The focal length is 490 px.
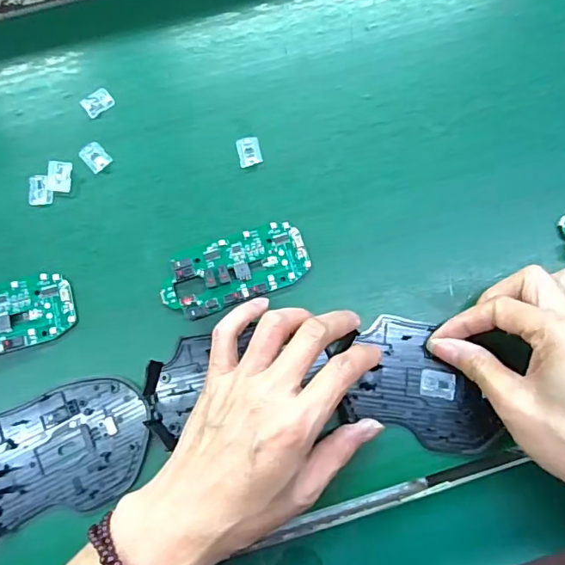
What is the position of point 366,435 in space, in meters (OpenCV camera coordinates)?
(0.049, 0.089, 0.289)

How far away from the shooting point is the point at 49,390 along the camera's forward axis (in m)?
0.309

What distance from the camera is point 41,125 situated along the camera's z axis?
34.7 centimetres

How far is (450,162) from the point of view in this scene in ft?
1.136

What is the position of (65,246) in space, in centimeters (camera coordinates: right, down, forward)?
(-14.8, -2.5, 33.0)

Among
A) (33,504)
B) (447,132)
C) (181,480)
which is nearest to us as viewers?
(181,480)

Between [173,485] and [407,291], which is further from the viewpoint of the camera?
[407,291]

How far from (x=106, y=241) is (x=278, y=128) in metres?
0.145

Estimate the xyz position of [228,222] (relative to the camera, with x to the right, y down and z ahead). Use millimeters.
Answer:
(-37, -42, 336)

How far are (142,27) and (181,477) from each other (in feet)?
1.046

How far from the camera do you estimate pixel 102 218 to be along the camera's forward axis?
1.109ft

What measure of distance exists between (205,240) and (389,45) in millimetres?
200

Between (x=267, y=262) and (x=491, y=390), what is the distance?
154 mm

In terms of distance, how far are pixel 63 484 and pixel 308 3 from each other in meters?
0.374

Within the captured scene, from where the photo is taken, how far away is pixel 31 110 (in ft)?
1.141

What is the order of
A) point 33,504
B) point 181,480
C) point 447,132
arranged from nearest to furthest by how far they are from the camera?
point 181,480
point 33,504
point 447,132

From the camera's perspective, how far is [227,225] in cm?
33.6

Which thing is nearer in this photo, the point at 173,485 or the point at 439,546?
the point at 173,485

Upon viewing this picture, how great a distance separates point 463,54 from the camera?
0.363 metres

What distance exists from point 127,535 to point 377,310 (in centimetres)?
19.3

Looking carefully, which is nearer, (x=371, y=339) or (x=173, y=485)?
(x=173, y=485)

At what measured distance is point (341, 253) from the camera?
0.332 metres

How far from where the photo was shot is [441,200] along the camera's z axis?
1.118 feet
